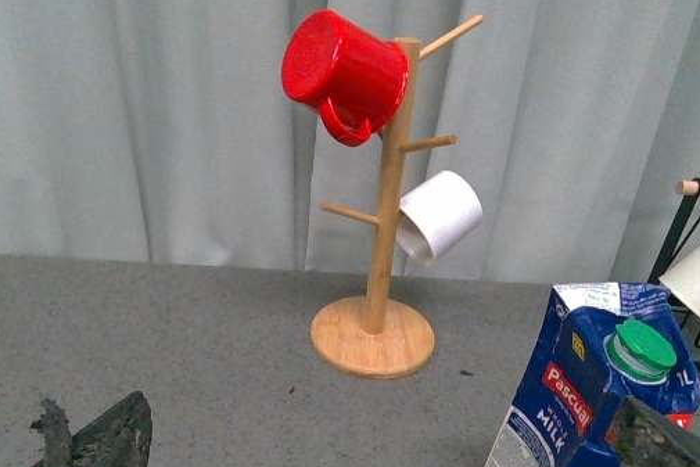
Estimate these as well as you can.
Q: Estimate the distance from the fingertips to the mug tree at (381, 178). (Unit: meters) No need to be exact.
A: 0.40 m.
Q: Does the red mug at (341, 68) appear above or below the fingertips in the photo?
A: Above.
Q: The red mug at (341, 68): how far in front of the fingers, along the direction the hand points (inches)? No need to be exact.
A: 13 in.
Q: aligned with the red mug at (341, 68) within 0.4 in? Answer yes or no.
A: No.
